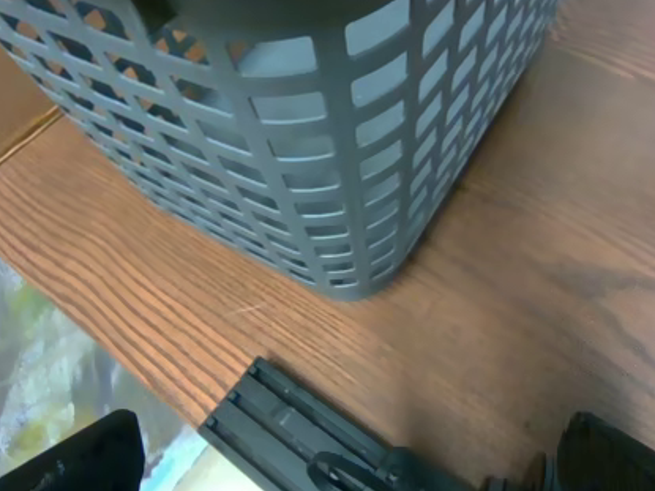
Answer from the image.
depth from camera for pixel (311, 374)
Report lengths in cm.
34.6 centimetres.
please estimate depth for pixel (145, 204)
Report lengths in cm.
Estimated at 45.2 centimetres.
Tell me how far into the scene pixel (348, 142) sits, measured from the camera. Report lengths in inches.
Roughly 7.6 inches from the viewpoint.
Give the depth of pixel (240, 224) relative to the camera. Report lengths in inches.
Somewhere near 12.2 inches.
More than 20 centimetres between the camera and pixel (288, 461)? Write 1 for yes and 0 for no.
1
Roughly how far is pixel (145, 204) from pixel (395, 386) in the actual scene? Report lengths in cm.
roughly 26.7 centimetres
